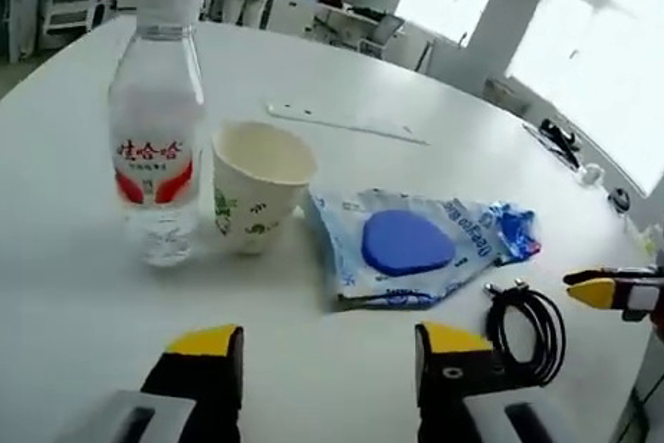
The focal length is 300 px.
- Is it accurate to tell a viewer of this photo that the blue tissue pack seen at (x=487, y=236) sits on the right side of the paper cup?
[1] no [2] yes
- 2
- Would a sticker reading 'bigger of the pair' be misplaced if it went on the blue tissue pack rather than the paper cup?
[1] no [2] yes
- 1
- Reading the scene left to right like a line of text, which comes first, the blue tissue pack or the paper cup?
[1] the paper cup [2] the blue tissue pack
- 1
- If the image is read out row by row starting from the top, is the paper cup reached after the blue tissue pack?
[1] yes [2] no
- 2
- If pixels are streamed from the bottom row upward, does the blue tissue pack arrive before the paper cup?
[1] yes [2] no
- 1
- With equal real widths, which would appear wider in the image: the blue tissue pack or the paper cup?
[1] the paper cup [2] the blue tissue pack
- 1
